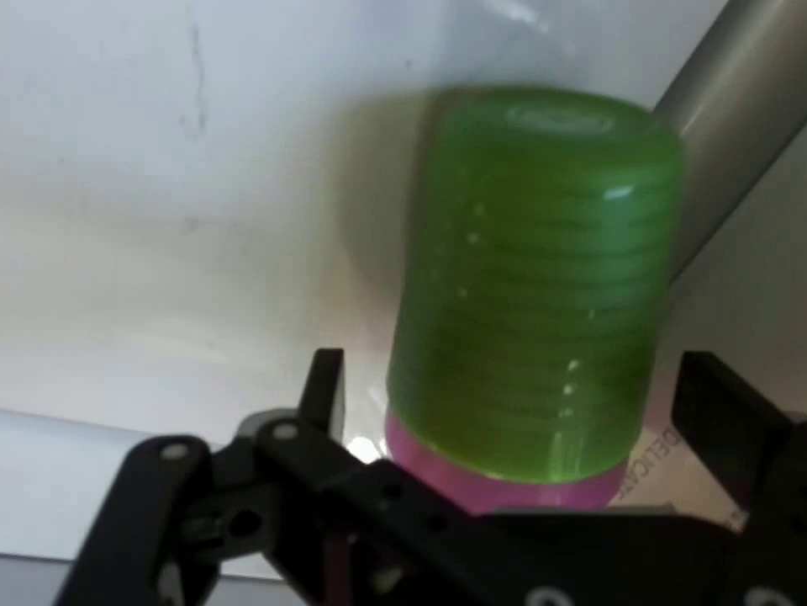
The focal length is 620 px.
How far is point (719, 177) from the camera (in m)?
0.185
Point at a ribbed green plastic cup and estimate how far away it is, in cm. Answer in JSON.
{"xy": [538, 274], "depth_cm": 14.1}
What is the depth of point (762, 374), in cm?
17.4
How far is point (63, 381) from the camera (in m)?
0.213
